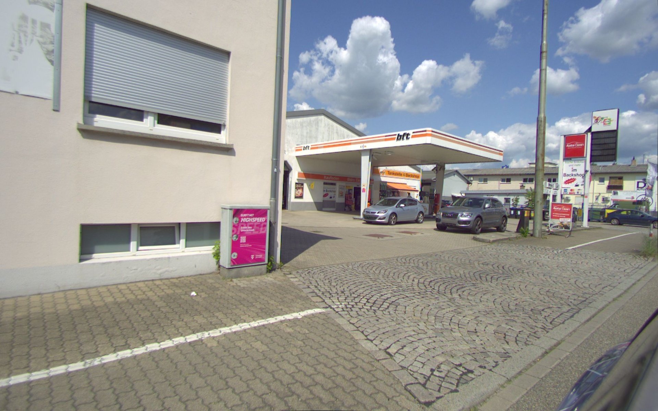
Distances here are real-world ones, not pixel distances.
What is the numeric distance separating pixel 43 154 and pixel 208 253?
8.20 feet

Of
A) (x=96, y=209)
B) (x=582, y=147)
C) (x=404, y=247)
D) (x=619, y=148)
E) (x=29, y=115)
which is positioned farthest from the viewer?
(x=582, y=147)

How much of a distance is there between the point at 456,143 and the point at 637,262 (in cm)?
1109

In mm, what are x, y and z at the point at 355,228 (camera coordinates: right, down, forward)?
(1380, 1182, 15221)

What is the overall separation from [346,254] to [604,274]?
574 centimetres

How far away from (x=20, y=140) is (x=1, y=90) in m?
0.54

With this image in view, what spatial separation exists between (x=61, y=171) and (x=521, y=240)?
44.6ft

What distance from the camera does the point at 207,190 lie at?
18.1ft

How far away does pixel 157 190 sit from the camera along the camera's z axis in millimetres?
5005

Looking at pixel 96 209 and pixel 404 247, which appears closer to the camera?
pixel 96 209

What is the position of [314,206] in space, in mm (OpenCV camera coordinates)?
(-830, 384, 28218)

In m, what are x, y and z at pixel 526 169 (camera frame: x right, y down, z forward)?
(40.57, -6.22, 68.21)

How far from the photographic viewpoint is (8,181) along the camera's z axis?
3962 millimetres

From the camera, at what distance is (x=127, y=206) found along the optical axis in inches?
188

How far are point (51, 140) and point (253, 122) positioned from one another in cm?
284

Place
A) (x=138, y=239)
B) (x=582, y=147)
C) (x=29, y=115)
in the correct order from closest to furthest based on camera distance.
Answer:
(x=29, y=115), (x=138, y=239), (x=582, y=147)

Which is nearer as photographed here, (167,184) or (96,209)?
(96,209)

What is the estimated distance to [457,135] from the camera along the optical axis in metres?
19.3

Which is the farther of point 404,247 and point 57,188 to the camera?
point 404,247

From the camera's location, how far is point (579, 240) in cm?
1380

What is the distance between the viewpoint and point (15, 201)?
4.02 metres

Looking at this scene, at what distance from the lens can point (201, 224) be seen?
561 cm

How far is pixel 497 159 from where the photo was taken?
78.6ft
